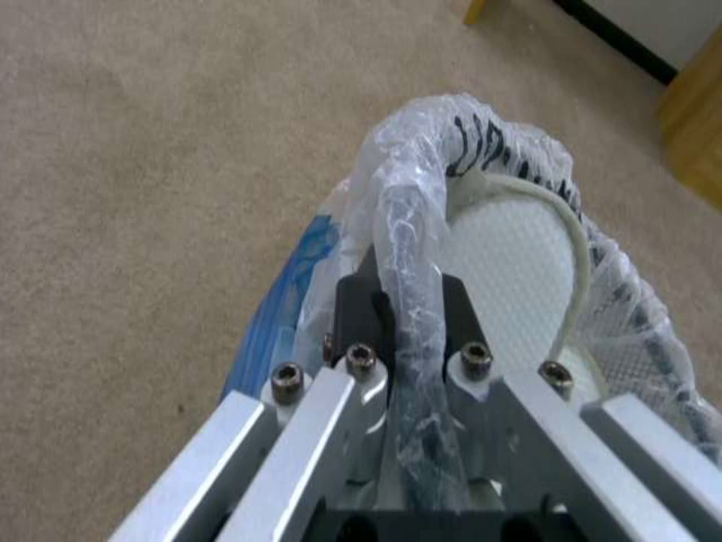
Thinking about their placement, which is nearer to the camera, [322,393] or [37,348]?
[322,393]

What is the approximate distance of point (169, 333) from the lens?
1.153 ft

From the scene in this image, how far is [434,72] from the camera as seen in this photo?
2.524 feet

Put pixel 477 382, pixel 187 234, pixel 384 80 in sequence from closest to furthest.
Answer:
pixel 477 382 < pixel 187 234 < pixel 384 80

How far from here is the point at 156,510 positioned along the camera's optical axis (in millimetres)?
60

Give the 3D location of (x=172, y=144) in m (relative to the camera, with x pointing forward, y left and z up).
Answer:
(0.455, 0.234, 0.119)

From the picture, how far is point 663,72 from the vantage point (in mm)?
1336

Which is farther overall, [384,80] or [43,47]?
[384,80]

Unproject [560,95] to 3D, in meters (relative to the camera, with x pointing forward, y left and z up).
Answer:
(0.968, -0.545, 0.354)

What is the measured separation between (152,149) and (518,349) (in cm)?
45.0

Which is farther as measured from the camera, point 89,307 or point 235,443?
point 89,307

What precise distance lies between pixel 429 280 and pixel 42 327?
37.0 cm

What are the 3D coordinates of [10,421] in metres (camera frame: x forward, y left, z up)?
(0.281, 0.273, -0.089)

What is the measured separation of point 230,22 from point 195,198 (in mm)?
307

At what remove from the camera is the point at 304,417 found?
76 millimetres

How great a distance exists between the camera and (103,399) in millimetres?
308

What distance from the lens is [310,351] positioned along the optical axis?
131 millimetres

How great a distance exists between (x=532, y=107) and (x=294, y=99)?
60.7 centimetres

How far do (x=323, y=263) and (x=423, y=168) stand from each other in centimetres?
4.9

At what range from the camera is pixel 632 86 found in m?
1.220

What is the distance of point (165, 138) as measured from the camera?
0.455 meters

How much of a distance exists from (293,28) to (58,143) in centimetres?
40.7

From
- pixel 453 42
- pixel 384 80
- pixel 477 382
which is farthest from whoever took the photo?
pixel 453 42
